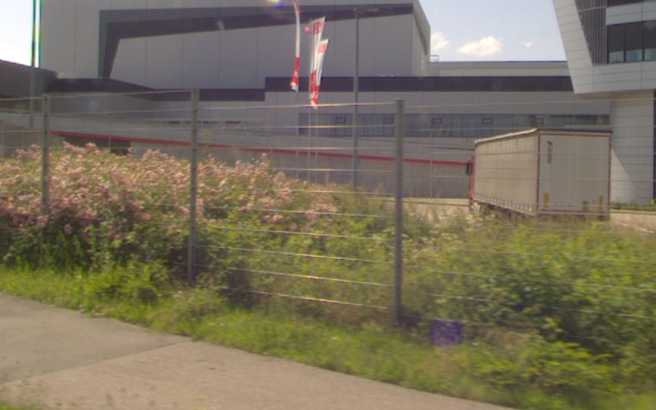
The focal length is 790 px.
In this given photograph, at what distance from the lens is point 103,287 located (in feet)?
26.7

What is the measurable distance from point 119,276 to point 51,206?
219cm

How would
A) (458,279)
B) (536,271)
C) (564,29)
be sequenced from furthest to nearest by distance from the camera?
(564,29)
(458,279)
(536,271)

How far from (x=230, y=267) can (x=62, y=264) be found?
2.49 metres

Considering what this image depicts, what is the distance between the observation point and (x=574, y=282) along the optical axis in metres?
6.70

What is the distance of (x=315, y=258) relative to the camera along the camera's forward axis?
30.9 feet

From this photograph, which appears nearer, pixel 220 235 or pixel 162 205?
pixel 220 235

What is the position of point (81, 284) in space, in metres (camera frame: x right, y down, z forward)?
(-2.57, 0.78, 8.40)

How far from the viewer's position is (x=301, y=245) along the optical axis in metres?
9.26

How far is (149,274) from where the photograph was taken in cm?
804

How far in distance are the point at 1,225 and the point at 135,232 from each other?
2.95 meters

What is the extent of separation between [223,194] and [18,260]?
2779 mm

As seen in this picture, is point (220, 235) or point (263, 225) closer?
point (220, 235)

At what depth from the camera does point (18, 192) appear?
10.7 m

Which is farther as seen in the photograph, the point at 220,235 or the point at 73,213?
the point at 73,213

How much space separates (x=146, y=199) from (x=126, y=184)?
19.5 inches

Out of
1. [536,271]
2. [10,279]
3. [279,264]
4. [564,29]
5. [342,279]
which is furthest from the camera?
[564,29]

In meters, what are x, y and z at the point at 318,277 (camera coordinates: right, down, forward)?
(-0.09, 0.69, 8.04)

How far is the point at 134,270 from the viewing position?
8320mm

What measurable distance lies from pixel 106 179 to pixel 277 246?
2537 mm

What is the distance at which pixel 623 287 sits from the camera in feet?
23.0

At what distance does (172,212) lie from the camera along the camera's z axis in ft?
30.2

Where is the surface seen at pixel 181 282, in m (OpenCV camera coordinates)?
(-1.56, 0.78, 8.53)
